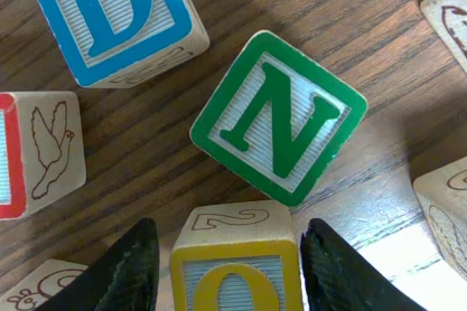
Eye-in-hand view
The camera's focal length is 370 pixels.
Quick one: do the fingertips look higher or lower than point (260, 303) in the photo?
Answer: higher
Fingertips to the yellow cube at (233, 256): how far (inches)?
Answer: 0.6
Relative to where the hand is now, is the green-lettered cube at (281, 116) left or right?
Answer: right
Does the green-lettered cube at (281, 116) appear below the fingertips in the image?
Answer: no
